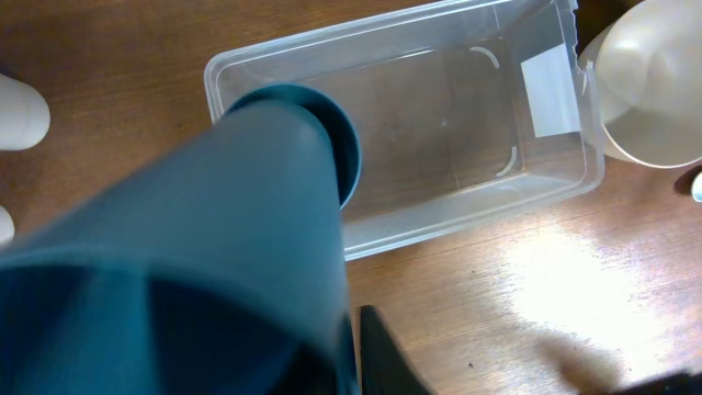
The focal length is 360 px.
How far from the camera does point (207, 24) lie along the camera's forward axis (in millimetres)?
363

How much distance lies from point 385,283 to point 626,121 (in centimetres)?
34.0

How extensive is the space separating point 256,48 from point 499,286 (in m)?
0.363

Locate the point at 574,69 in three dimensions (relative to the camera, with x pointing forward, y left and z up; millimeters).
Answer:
(309, -195, 113)

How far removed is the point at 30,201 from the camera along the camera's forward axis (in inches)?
14.25

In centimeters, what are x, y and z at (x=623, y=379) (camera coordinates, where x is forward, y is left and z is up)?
(44.7, -34.5, -23.0)

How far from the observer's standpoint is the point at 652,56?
1.329 feet

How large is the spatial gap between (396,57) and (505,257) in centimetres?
26.0

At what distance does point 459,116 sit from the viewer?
1.300 feet

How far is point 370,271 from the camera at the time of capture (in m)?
0.403

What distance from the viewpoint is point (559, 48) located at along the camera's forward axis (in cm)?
31.6

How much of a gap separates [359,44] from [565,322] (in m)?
0.402

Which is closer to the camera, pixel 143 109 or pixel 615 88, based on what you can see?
pixel 143 109

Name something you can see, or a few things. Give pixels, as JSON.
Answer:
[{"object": "blue cup", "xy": [221, 219]}]

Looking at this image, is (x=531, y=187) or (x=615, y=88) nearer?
(x=531, y=187)

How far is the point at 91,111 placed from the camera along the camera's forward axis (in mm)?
360

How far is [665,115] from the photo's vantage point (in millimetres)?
404

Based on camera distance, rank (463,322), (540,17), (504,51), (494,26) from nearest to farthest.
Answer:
1. (540,17)
2. (494,26)
3. (504,51)
4. (463,322)
